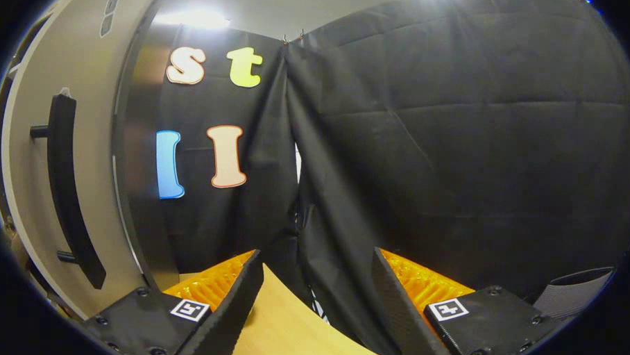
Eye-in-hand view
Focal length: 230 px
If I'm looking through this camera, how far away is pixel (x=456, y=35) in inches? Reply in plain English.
The camera is 17.2 inches from pixel (x=456, y=35).

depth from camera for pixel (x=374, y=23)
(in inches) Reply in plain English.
About 25.8 inches from the camera.

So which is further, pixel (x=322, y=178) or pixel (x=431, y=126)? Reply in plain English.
Pixel (x=322, y=178), it's more distant.

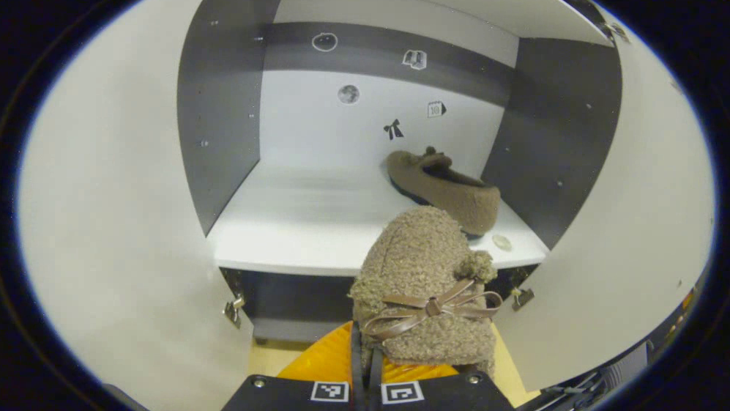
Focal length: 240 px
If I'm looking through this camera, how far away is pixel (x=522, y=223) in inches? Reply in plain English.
The camera is 22.2 inches from pixel (x=522, y=223).

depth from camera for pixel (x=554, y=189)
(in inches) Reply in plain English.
About 18.1 inches from the camera.

